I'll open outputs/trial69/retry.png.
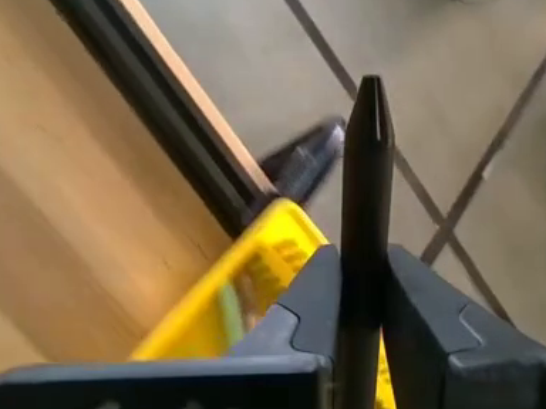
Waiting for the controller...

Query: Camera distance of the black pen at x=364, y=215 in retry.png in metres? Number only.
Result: 0.09
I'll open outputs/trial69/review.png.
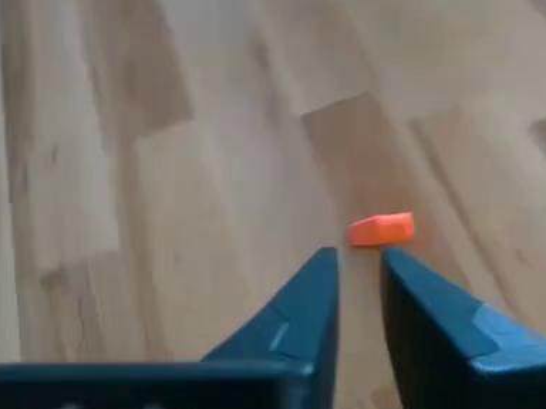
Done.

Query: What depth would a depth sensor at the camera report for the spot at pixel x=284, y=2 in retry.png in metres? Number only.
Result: 1.65
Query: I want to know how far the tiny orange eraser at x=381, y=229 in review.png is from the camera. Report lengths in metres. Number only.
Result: 0.18
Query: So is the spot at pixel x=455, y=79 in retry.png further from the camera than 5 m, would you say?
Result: No
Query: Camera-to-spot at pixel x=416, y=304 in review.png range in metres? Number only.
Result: 0.07
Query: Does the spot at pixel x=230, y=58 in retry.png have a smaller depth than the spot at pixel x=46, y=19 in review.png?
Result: No
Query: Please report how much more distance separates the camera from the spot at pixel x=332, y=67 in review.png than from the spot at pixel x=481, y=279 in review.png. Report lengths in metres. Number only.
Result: 0.05
